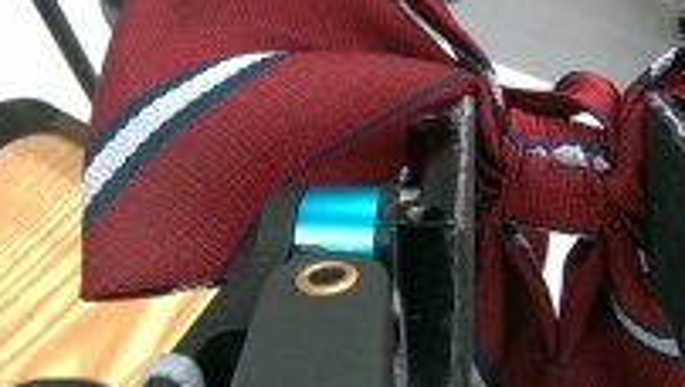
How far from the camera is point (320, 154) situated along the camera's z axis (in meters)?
0.095

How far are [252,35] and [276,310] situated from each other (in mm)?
47

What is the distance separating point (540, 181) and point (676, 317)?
2.5 centimetres

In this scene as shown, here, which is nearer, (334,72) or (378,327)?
(378,327)

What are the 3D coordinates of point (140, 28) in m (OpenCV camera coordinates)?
(-0.025, -0.021, 0.098)

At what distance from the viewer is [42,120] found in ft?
1.098

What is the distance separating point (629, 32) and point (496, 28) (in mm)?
251

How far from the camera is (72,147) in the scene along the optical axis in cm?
33.5

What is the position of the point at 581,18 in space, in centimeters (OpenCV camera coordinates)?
(45.4, -33.3, 133.7)

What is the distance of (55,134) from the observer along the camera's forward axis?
33.8 centimetres

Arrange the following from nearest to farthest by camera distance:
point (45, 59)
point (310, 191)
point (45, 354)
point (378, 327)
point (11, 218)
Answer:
point (378, 327)
point (310, 191)
point (45, 354)
point (11, 218)
point (45, 59)

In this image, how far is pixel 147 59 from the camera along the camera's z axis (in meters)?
0.097

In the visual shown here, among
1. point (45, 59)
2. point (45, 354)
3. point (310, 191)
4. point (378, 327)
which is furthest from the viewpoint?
point (45, 59)

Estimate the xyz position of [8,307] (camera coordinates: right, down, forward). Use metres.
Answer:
(-0.115, 0.039, 0.291)

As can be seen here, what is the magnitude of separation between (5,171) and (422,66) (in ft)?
0.900

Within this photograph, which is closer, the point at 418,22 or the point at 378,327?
the point at 378,327

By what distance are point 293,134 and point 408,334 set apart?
0.106 ft

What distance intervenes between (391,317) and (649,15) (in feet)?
4.699

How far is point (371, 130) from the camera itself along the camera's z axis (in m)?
0.095

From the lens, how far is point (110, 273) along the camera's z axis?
0.325ft

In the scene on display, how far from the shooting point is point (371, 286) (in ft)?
0.215

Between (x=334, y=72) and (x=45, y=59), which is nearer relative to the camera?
(x=334, y=72)

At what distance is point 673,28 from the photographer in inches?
50.95
